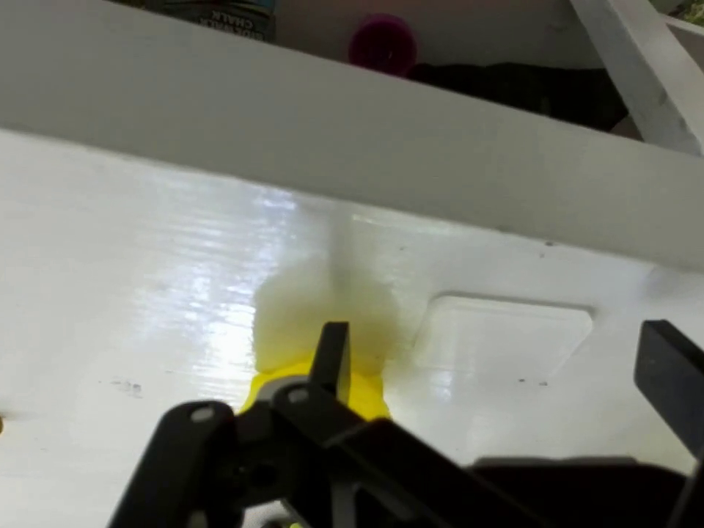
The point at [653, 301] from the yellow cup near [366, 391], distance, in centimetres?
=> 9.5 centimetres.
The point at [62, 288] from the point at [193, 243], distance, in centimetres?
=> 4.6 centimetres.
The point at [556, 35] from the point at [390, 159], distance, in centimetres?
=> 41.6 centimetres.
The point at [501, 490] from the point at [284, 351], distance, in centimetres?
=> 11.0 centimetres.
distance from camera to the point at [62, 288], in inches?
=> 6.3 inches.
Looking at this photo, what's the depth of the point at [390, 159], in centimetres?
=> 14.4 centimetres.
